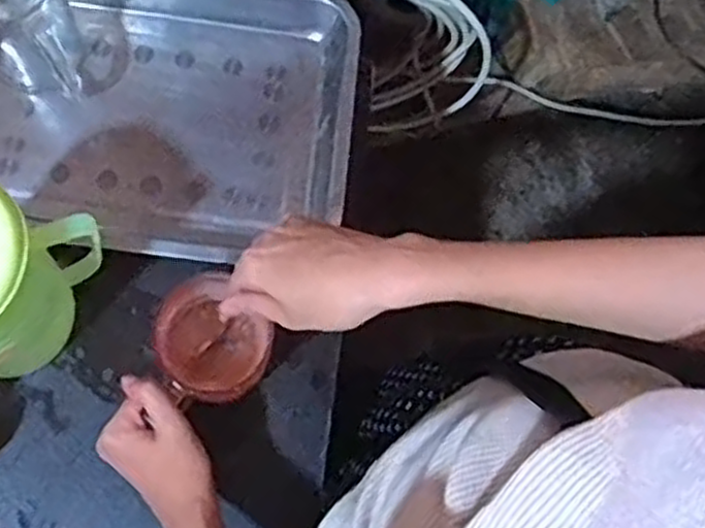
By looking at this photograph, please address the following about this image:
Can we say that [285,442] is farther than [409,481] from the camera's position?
Yes

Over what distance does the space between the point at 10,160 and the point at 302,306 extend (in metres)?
0.345

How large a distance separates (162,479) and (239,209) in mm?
233

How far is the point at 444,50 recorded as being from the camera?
103.2cm

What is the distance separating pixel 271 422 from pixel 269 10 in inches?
13.88

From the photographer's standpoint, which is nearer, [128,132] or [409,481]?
[409,481]

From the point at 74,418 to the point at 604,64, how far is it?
42.57 inches

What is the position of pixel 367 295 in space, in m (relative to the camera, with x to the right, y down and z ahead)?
(0.007, 0.016, 0.440)

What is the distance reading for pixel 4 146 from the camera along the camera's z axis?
0.647 metres

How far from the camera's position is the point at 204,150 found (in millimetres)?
670

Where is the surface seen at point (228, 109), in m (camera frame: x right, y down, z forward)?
(-0.111, -0.138, 0.695)

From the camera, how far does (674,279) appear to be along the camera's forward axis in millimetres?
431

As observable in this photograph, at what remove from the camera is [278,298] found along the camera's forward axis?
457 millimetres

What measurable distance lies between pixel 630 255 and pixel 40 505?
444 mm

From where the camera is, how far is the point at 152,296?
0.634 m

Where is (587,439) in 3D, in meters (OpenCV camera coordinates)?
(0.103, 0.077, 0.385)

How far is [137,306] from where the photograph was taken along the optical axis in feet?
2.071

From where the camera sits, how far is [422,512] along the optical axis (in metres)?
0.427

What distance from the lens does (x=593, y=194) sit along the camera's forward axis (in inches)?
61.06

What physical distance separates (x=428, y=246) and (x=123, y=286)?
11.48 inches
